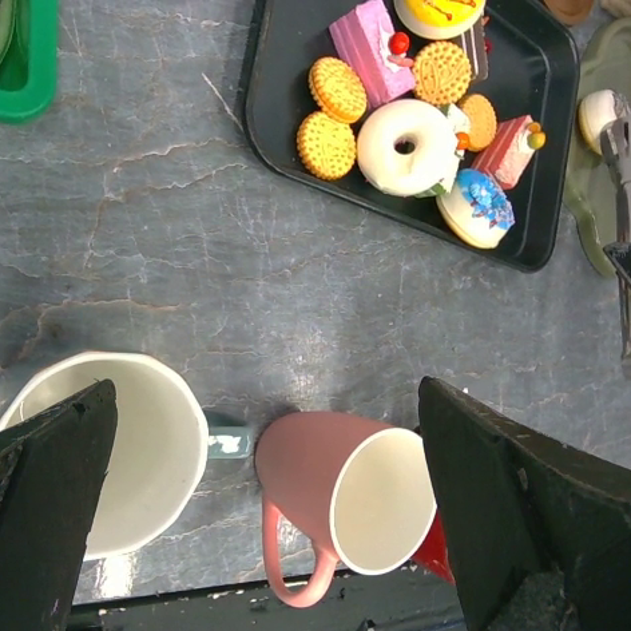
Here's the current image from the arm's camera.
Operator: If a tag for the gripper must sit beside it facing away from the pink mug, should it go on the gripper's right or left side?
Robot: Left.
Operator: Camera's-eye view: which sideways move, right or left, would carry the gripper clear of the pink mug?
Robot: Left.
